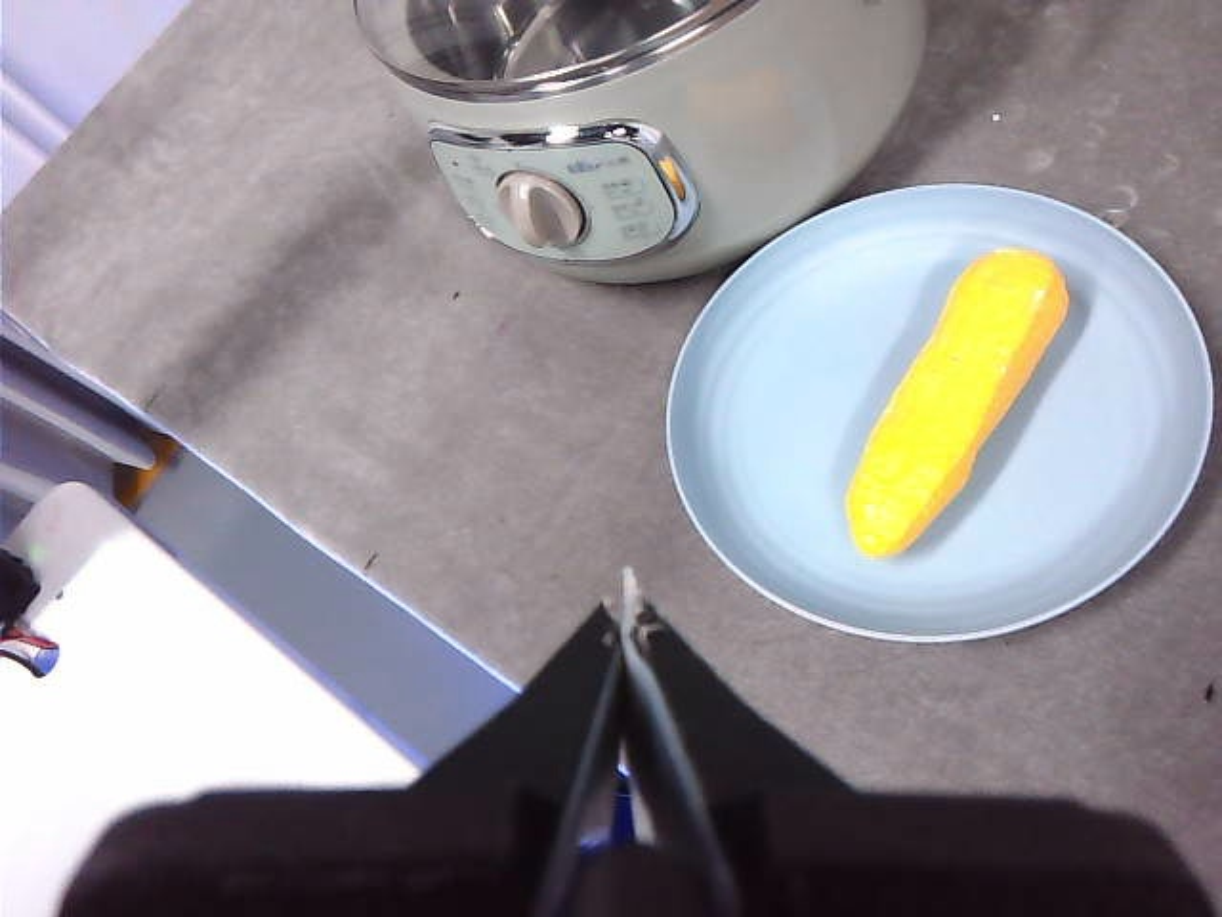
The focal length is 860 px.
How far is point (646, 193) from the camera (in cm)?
34.8
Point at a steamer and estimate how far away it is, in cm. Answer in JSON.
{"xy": [764, 115], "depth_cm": 33.9}
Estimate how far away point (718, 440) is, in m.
0.374
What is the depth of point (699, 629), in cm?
34.7
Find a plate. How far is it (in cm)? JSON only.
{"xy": [764, 423], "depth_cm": 37.4}
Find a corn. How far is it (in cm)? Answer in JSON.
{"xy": [959, 400], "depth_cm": 31.3}
